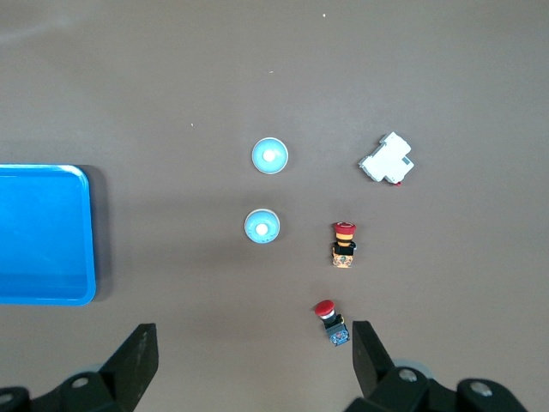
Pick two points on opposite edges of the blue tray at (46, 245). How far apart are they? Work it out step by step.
Real span ≈ 26.1 cm
Edge pixels: (47, 165), (47, 304)
Apparent span = 304 − 165 = 139 px
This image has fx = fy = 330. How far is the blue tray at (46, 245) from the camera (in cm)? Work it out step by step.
Depth = focal length × real span ÷ apparent span = 330 × 26.1 ÷ 139 = 62.0 cm
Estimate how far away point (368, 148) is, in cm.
58.7
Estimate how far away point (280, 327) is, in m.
0.64
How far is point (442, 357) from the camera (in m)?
0.64
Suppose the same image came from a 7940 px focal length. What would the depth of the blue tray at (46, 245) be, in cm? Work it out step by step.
Depth = focal length × real span ÷ apparent span = 7940 × 26.1 ÷ 139 = 1490.9 cm
